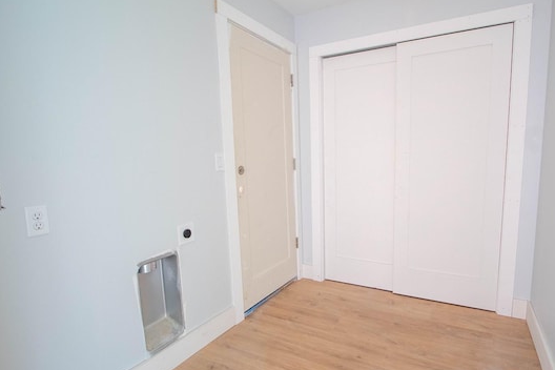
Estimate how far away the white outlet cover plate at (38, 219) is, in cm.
116.1
